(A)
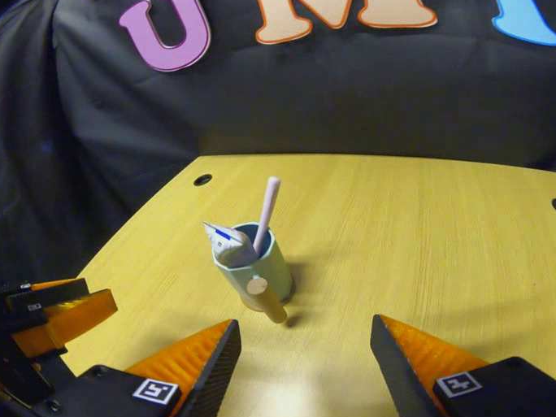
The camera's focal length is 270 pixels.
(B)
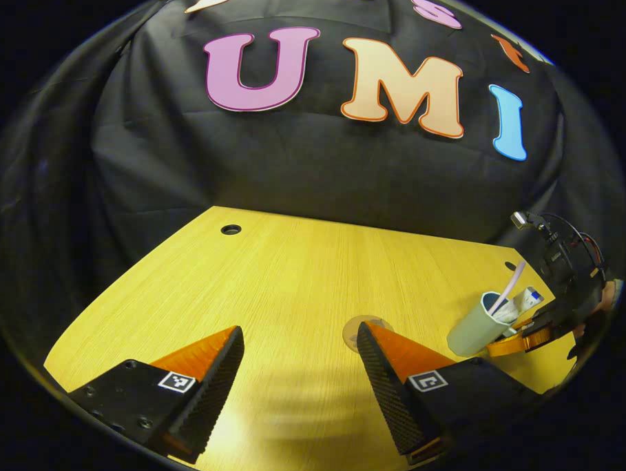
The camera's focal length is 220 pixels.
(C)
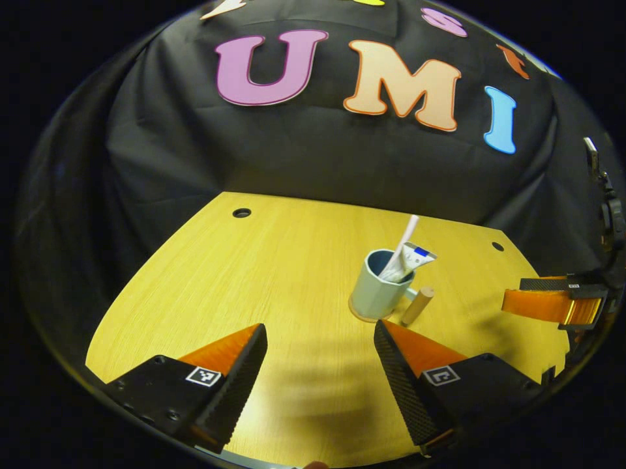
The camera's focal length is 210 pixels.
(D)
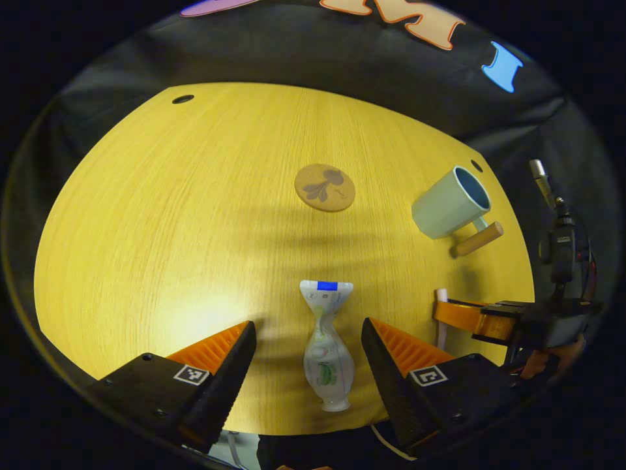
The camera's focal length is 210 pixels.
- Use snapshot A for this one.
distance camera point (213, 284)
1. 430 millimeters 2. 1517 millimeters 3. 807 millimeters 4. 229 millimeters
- 1. 430 millimeters
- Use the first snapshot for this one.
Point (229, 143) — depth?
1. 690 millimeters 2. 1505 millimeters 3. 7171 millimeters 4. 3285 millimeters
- 1. 690 millimeters
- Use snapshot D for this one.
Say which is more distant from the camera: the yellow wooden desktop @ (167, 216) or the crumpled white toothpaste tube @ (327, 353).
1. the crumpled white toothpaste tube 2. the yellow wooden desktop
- 2. the yellow wooden desktop
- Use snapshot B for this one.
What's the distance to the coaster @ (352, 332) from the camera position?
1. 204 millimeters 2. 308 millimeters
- 2. 308 millimeters
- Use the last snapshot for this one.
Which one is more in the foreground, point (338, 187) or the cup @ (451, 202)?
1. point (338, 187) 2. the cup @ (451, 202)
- 2. the cup @ (451, 202)
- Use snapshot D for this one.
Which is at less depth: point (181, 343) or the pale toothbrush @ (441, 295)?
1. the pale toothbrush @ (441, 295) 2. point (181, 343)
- 2. point (181, 343)
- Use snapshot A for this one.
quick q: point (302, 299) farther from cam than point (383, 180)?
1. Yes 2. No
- 2. No
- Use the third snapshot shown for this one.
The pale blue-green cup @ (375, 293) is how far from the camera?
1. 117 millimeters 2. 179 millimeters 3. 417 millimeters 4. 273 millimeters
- 4. 273 millimeters
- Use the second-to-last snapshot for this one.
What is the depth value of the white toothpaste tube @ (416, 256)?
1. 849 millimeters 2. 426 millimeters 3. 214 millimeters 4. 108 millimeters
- 3. 214 millimeters
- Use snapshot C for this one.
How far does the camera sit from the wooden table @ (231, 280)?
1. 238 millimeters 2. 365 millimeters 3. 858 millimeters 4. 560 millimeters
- 2. 365 millimeters
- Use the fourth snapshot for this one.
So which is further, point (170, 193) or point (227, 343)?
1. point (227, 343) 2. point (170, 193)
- 2. point (170, 193)
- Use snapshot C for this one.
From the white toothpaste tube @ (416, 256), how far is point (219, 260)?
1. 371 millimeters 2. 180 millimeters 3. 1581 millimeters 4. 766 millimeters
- 1. 371 millimeters
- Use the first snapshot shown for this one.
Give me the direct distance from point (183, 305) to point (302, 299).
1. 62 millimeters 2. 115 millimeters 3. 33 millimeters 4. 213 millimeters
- 4. 213 millimeters
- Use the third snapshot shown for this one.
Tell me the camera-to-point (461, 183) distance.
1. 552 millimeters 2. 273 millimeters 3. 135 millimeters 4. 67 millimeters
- 1. 552 millimeters
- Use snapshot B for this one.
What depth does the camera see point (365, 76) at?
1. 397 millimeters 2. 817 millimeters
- 1. 397 millimeters
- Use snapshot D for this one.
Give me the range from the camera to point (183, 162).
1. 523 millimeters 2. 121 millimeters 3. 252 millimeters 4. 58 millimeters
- 3. 252 millimeters
